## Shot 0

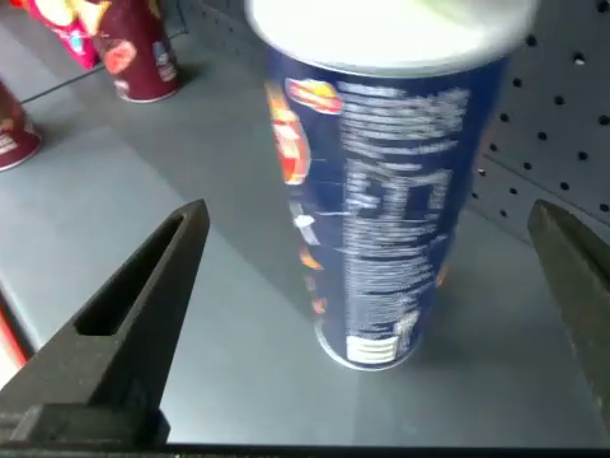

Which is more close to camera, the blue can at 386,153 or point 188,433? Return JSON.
{"value": "blue can at 386,153"}
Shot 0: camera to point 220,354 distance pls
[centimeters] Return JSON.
{"value_cm": 25.8}
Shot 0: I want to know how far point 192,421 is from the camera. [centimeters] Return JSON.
{"value_cm": 23.5}
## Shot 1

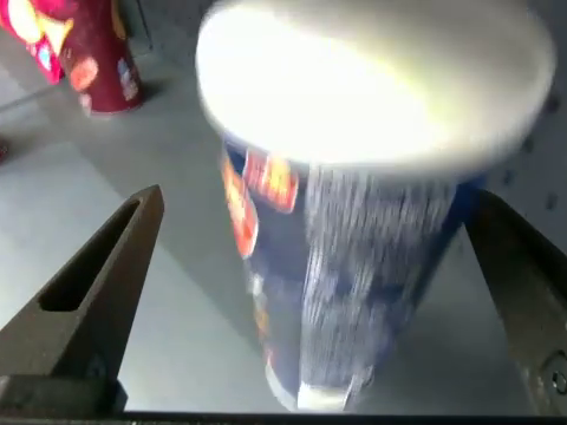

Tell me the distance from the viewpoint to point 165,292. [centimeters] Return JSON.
{"value_cm": 26.7}
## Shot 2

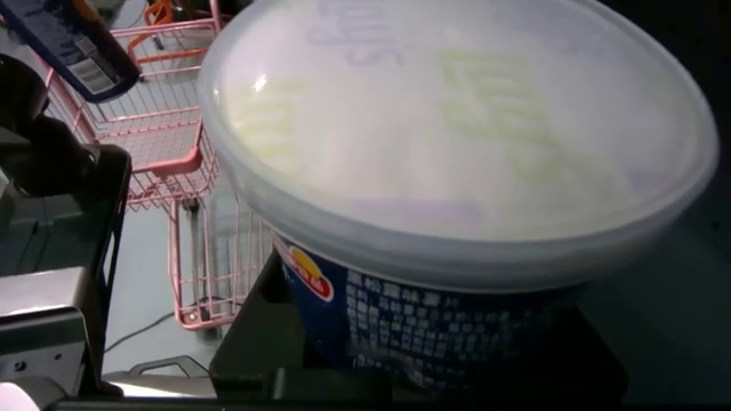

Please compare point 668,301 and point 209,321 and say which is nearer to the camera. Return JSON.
{"value": "point 668,301"}
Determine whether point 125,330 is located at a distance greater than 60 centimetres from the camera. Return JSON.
{"value": true}
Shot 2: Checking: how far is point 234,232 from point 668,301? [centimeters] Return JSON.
{"value_cm": 122.5}
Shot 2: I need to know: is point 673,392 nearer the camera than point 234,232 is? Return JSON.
{"value": true}
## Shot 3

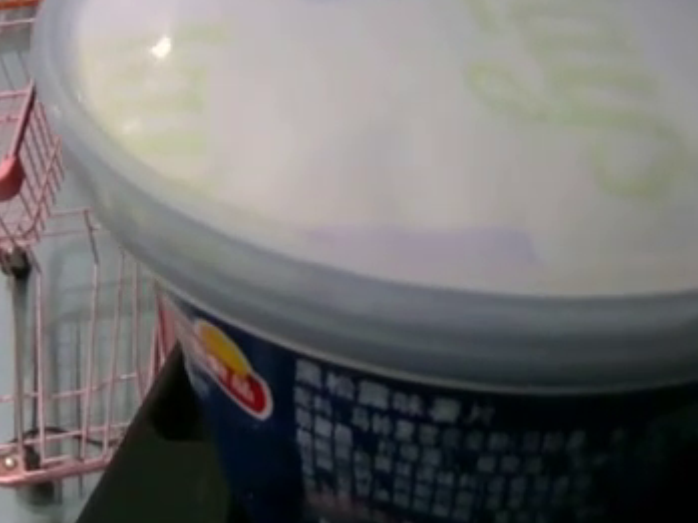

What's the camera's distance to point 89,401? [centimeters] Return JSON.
{"value_cm": 116.3}
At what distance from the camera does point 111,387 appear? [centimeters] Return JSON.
{"value_cm": 117.5}
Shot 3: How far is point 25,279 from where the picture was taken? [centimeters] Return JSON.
{"value_cm": 133.4}
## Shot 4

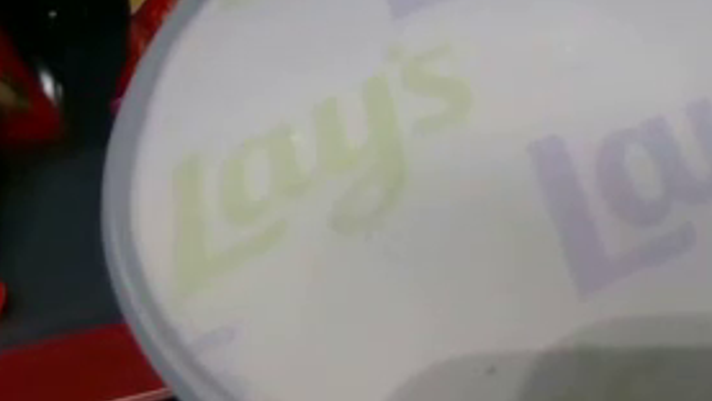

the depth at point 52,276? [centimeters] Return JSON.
{"value_cm": 39.9}
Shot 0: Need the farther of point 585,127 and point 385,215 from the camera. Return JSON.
{"value": "point 585,127"}
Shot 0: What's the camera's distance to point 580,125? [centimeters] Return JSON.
{"value_cm": 22.2}
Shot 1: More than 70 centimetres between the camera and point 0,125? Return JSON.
{"value": false}
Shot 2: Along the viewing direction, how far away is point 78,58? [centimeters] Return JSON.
{"value_cm": 32.8}
